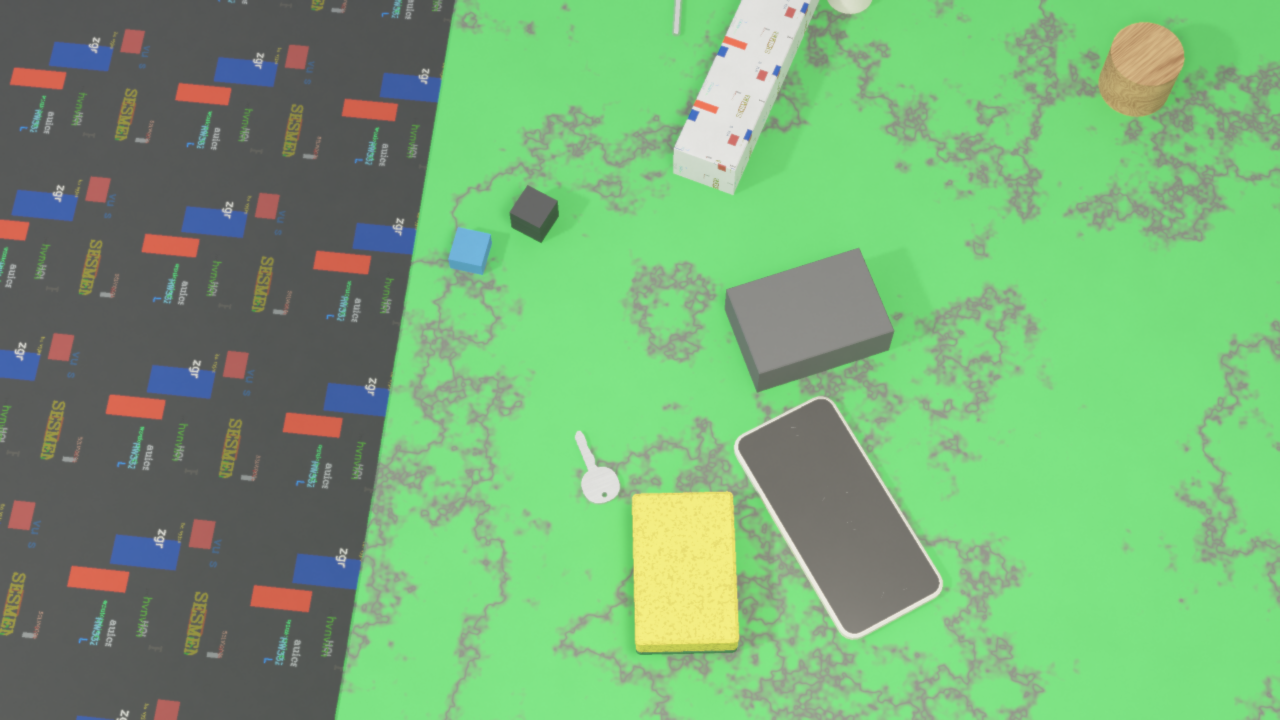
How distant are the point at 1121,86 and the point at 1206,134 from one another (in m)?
0.074

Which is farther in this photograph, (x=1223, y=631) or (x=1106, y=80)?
(x=1106, y=80)

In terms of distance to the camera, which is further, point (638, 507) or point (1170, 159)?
point (1170, 159)

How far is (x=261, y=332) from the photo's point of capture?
7.079 feet

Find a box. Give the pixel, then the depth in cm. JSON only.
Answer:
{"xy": [808, 319], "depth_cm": 135.7}

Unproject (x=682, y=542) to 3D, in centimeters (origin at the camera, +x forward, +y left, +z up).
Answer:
(130.6, -2.7, -11.5)

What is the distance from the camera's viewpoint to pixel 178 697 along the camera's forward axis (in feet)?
6.599

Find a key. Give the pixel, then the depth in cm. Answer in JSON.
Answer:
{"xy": [596, 477], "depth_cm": 134.9}

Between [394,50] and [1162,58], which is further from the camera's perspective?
[394,50]

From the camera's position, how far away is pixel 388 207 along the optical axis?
7.258 feet

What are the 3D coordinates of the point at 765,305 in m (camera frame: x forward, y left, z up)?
(1.361, -0.083, 0.036)

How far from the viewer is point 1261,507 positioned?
4.407 feet

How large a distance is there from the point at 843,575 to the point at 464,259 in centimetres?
33.2

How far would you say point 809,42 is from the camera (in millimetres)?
1477

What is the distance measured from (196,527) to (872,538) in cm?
95.8

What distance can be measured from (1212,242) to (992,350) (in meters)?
0.175

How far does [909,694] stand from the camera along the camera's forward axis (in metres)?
1.298

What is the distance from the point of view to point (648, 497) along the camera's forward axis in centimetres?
131.8

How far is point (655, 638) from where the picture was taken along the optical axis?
1283 millimetres
